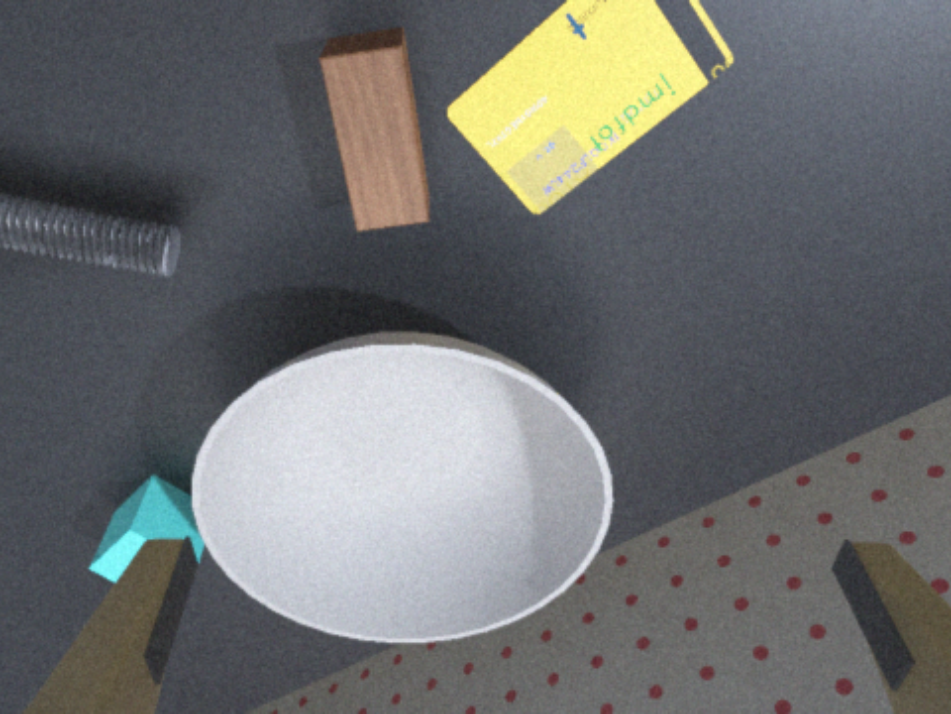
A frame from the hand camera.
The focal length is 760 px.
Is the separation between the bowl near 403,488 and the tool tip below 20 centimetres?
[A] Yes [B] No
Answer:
B
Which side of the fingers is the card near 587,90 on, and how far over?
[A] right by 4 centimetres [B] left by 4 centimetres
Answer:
A
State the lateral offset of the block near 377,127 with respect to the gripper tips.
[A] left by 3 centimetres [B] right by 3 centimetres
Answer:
A
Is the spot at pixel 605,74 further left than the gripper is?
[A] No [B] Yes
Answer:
A
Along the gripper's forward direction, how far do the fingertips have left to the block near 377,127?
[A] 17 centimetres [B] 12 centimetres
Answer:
A
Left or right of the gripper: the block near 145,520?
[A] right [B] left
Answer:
B
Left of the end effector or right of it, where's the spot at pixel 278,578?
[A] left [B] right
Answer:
A
